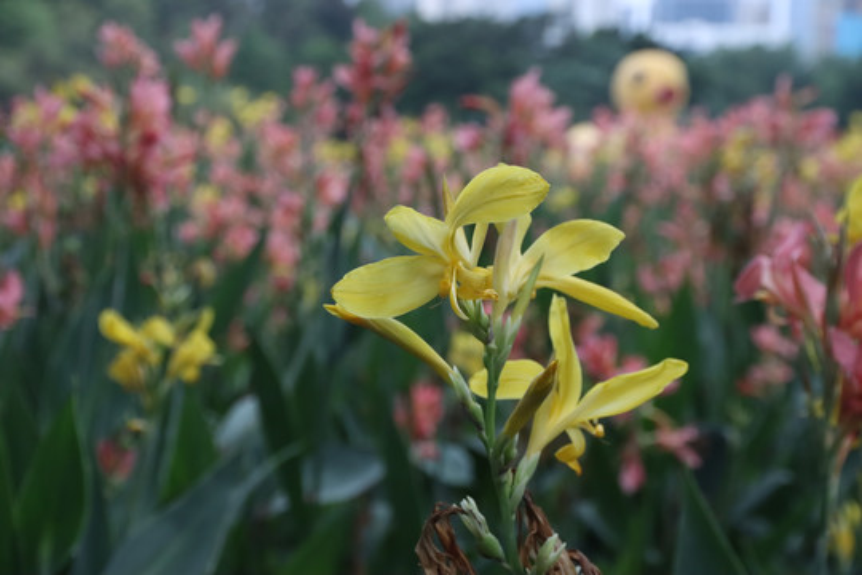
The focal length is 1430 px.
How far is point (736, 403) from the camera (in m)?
2.318
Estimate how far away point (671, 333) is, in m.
1.893
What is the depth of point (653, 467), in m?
1.865
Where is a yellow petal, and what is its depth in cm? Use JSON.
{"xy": [398, 337], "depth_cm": 70.3}
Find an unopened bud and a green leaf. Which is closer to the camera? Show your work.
Unopened bud: pixel (530, 400), depth ≈ 68.4 cm
Green leaf: pixel (276, 424), depth ≈ 158.7 cm
Depths: 68.4 < 158.7
Answer: unopened bud
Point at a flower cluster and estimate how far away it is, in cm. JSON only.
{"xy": [503, 289], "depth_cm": 71.4}
